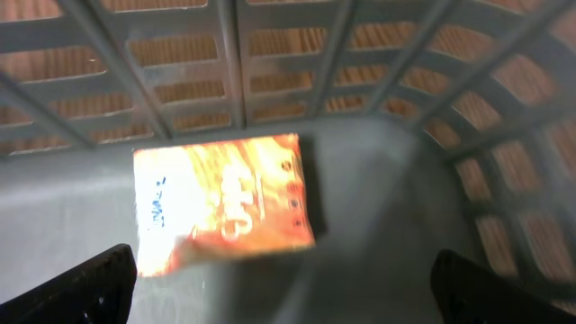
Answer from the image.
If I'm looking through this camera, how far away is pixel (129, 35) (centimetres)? Estimated at 8.5cm.
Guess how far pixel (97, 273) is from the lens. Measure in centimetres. 7.4cm from the camera.
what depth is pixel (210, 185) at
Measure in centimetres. I'd estimate 12.2cm.
